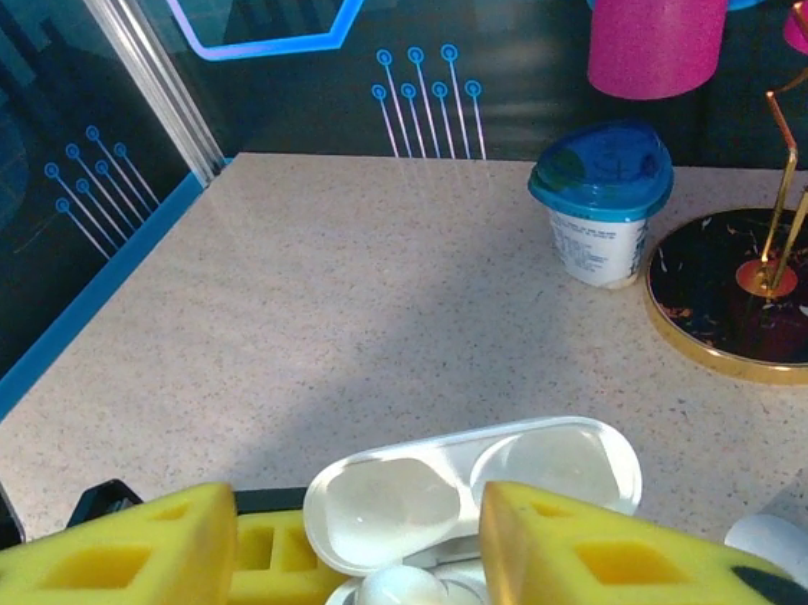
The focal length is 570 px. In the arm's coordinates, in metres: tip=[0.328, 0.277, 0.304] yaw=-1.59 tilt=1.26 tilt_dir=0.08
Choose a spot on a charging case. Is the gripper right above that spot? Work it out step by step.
Charging case: pixel (463, 492)
Where the gripper would land: (378, 540)
Gap right in the image ~ 0.017 m
Gap up in the image ~ 0.005 m
Image right, in the arm's axes = (cos(yaw), sin(yaw)) = (cos(-1.59), sin(-1.59)) = (-0.019, -1.000)
Image up, in the arm's axes = (-sin(yaw), cos(yaw)) = (1.000, -0.019)
Move = gap right * image right + gap up * image up = 0.017 * (-0.019, -1.000) + 0.005 * (1.000, -0.019) = (0.005, -0.017) m
New position = tip + move = (0.328, 0.277) + (0.005, -0.017) = (0.333, 0.260) m
Distance to move = sqrt(0.005**2 + (-0.017)**2) = 0.018 m
Lined up (within 0.02 m)? 0.018 < 0.02, so yes
